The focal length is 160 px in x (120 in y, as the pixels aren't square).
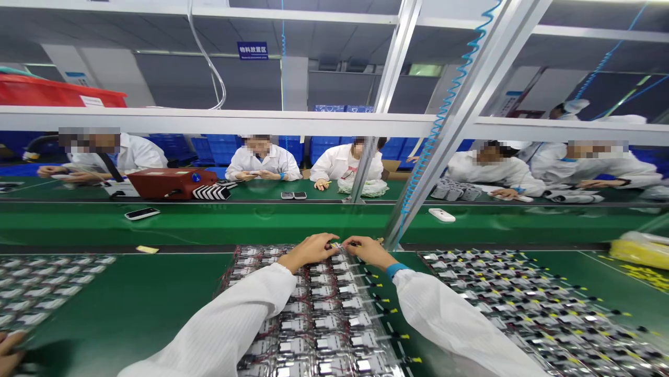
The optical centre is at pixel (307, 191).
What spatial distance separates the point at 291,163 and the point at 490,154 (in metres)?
1.331

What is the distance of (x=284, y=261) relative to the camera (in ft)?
1.141

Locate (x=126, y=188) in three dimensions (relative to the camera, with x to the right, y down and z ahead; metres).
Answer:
(-0.921, -0.020, 0.838)

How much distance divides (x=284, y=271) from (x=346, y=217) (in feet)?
3.371

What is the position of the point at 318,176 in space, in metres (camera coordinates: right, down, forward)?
(0.077, -0.126, 1.106)

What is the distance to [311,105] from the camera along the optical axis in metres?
3.704

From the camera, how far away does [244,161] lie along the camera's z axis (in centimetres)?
111.7

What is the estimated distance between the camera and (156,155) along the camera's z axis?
1.173 metres

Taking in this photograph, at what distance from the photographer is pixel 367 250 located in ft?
1.208

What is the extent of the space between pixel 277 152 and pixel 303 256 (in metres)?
0.918

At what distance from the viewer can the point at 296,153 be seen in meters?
3.745

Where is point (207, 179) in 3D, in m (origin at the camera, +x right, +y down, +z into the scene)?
(-0.571, -0.090, 0.947)

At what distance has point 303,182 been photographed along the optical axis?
3.651 ft

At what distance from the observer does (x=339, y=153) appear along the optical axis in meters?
1.100

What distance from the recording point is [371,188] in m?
0.898
